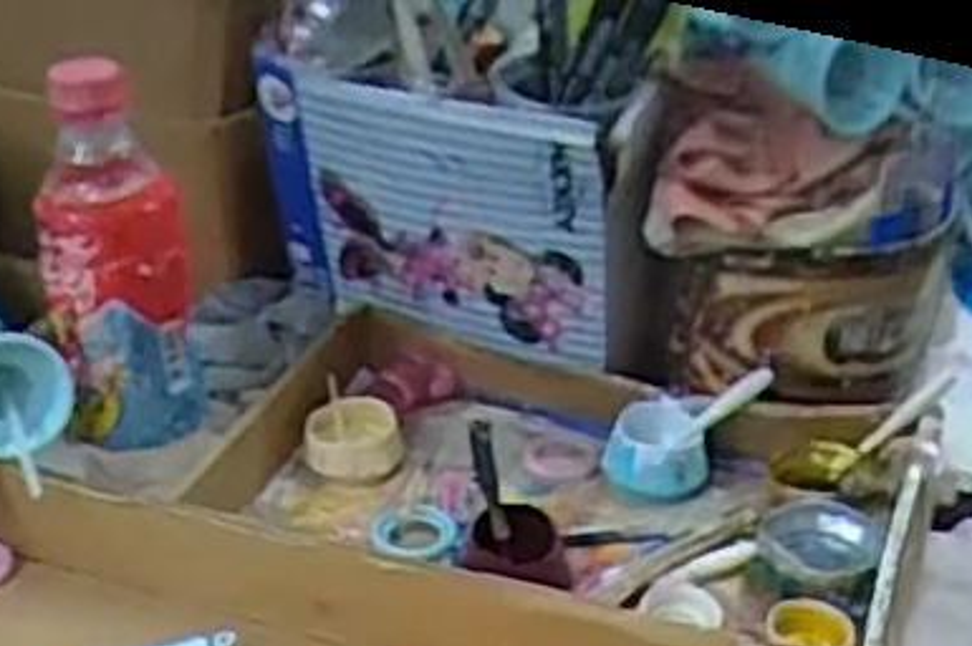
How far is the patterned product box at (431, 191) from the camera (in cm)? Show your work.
Opposite edges: (255, 55), (604, 364)
Actual size ≈ 22.3 cm
Size in pixels = √((604 - 255)² + (364 - 55)²) = 466 px
Focal length ≈ 1440 px
Distance from the camera = focal length · actual size / size in pixels = 1440 · 22.3 / 466 = 68.9 cm
